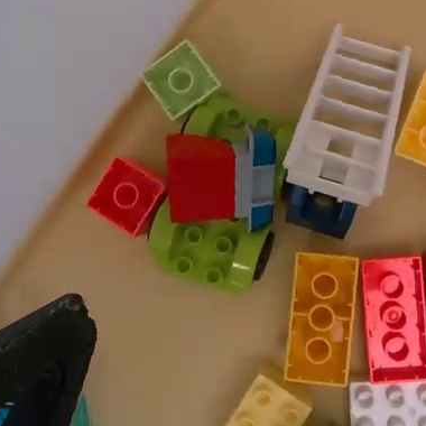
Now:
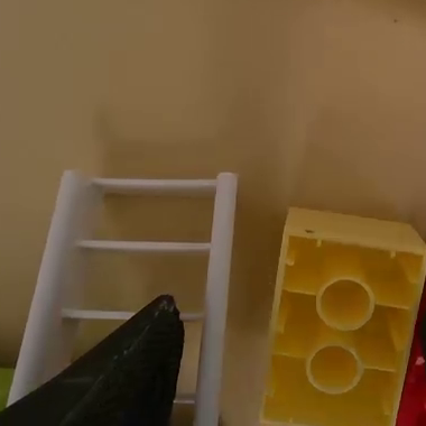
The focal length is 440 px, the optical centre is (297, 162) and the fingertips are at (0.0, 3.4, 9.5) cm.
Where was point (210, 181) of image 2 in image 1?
[396, 50]
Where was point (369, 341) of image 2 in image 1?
out of view
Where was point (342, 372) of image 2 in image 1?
out of view
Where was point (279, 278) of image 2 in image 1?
[419, 89]
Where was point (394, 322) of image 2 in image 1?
out of view
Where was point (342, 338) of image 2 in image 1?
out of view
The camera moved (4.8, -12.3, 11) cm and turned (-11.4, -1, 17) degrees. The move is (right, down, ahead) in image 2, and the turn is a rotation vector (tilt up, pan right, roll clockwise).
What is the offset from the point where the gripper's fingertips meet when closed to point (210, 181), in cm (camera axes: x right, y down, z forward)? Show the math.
In image 1: (396, 50)
Lens distortion: small
With the camera's turn undone = (396, 50) rotated by (11.4, 1, -17) degrees = (358, -77)
Disparity in y = -77 - 181 = -258 px
Pixels from centre = -77 - 162 = -239 px
Depth = (focal length × move down - pixels from centre × move ahead) / disparity = (440 × (-12.3) - (-239) × 11) / (-258) = (-5412 - (-2629)) / (-258) = -2783 / (-258) = 10.8 cm
Right of the camera = (x - centre x) × depth / focal length = (210 - 297) × 10.8 / 440 = -2.1 cm
Down from the camera = (y - centre y) × depth / focal length = (181 - 162) × 10.8 / 440 = 0.5 cm
Offset = (right, down, depth) - fingertips = (-2.1, 0.5, 10.8) - (0.0, 3.4, 9.5) = (-2.1, -2.9, 1.3) cm
Would the fingertips close on that exact spot? no
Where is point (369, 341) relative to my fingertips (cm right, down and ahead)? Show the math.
In image 1: out of view, so can't triangulate
Depth by eye ≈ 10.0 cm
Right of the camera = (x - centre x) × depth / focal length = (369 - 297) × 10.0 / 440 = 1.6 cm
Down from the camera = (y - centre y) × depth / focal length = (341 - 162) × 10.0 / 440 = 4.1 cm
Offset = (right, down, depth) - fingertips = (1.6, 4.1, 10.0) - (0.0, 3.4, 9.5) = (1.6, 0.7, 0.5) cm
Would the fingertips close on that exact spot? yes
